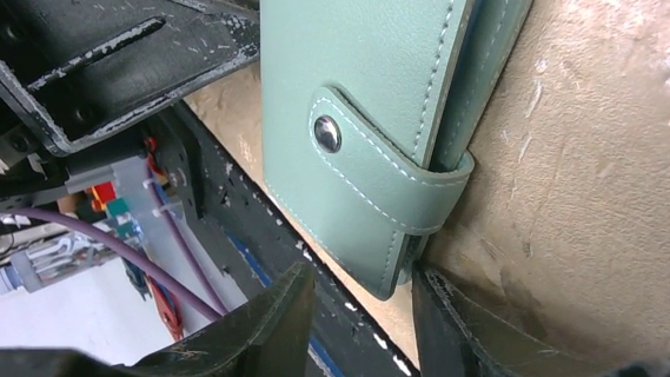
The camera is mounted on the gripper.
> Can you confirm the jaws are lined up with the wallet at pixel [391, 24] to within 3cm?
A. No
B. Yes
A
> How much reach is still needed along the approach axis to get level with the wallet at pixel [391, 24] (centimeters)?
0.7cm
